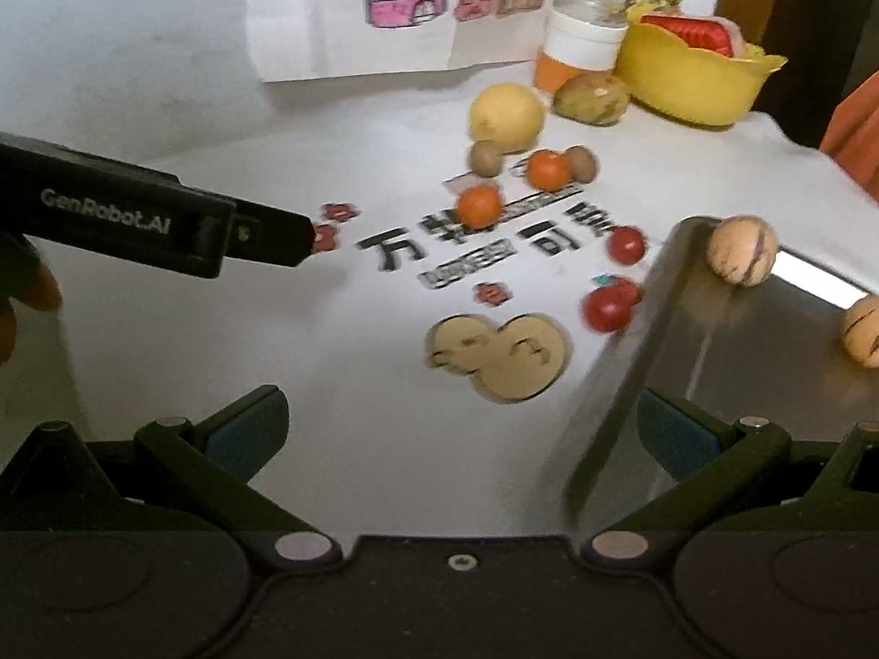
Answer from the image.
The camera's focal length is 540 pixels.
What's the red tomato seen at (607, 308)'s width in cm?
Roughly 2.5 cm.
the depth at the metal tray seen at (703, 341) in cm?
Roughly 27.8 cm.
